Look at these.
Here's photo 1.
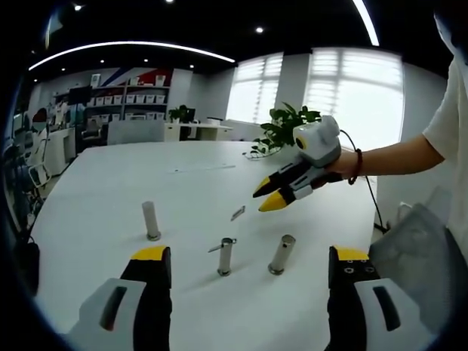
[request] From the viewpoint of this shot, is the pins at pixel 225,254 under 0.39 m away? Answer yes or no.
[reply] yes
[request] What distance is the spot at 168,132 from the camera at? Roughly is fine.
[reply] 2.8 m
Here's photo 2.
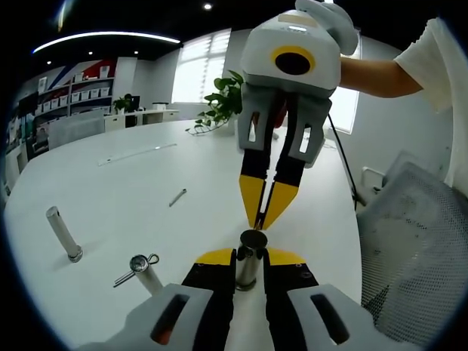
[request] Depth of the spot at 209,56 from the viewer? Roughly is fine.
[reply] 2.8 m
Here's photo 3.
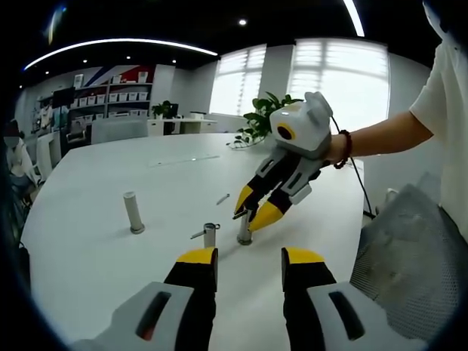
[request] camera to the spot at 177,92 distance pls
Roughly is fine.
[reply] 4.8 m
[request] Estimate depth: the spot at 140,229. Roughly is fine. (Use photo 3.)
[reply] 0.2 m
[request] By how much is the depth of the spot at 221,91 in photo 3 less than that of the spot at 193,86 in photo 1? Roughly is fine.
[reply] 1.1 m
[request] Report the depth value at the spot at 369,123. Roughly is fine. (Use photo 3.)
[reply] 1.5 m
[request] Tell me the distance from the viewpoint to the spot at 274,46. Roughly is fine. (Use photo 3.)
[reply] 2.3 m
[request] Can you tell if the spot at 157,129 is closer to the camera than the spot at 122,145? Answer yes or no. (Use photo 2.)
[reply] no
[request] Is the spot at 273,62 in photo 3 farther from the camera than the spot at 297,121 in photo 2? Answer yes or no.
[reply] yes
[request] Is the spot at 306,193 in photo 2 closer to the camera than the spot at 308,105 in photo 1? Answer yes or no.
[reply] yes
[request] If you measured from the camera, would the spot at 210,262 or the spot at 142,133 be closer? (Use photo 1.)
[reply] the spot at 210,262
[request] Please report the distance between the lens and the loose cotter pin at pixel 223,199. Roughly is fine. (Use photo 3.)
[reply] 0.3 m
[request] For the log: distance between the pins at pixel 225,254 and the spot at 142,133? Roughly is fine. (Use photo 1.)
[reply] 1.1 m
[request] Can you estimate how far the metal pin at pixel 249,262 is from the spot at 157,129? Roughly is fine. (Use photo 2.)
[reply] 0.9 m
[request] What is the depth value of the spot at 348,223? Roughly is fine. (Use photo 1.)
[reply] 0.3 m
